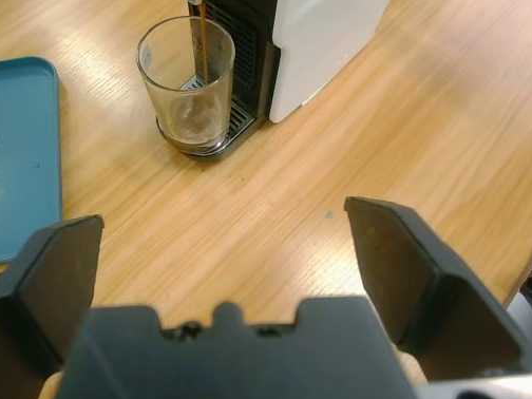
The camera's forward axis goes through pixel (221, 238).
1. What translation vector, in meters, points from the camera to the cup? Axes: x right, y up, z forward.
[-0.023, 0.107, 0.228]
